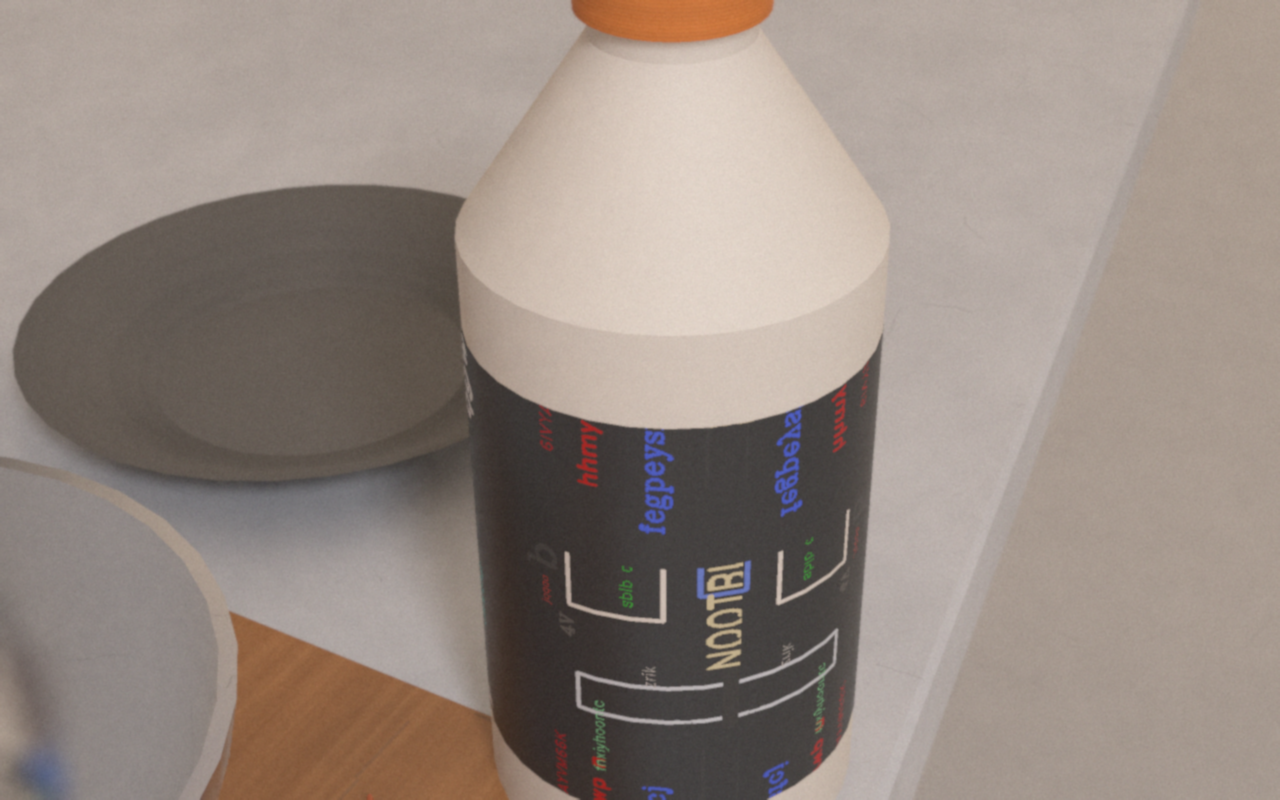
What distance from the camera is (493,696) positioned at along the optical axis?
0.326 meters

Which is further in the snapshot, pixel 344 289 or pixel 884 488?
pixel 344 289

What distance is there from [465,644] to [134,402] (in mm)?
118

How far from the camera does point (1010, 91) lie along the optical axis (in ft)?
1.966

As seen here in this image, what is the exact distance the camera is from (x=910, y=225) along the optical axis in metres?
0.521

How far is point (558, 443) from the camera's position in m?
0.272

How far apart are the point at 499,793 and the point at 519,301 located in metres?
0.115

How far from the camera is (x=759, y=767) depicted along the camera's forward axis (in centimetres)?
30.8

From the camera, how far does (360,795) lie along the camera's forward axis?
1.101ft

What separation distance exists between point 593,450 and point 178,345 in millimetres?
224

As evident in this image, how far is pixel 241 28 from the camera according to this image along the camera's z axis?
0.652m

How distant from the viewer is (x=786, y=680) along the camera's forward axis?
0.984ft

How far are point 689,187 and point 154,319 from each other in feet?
0.816

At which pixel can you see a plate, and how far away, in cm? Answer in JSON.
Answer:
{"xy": [259, 336], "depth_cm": 46.6}

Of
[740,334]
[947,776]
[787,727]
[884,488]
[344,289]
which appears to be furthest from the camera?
[947,776]

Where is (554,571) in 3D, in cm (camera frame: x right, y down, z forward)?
(-1.4, 2.8, 28.7)

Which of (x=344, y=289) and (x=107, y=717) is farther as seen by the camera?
(x=344, y=289)

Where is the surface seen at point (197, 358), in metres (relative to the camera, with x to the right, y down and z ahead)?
(-0.113, -0.011, 0.457)
